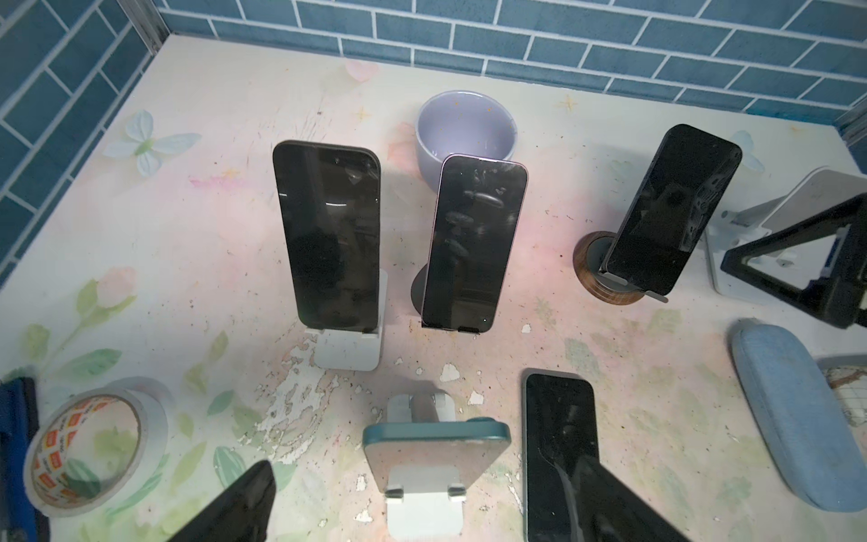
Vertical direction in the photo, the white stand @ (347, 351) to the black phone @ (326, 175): up.
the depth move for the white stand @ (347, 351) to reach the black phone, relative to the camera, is closer
